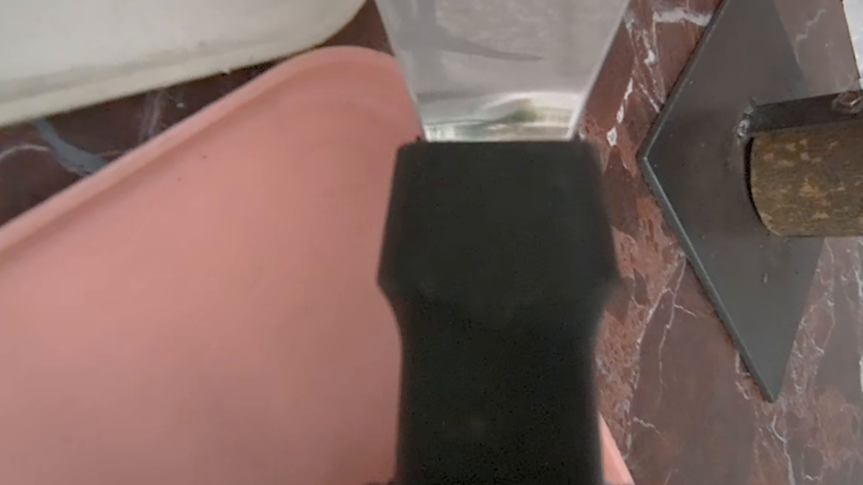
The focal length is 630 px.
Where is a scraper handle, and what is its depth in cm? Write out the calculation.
Position in the image: (500, 248)
Opposite edges: (399, 424), (596, 422)
Size in pixels = sqrt((596 - 399)^2 + (424 - 422)^2) = 197 px
Physical size: about 2.3 cm
Depth = focal length * physical size / size in pixels = 630 * 2.3 / 197 = 7.4 cm
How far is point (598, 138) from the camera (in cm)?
21.6
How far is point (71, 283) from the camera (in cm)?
10.7
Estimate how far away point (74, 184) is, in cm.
11.1
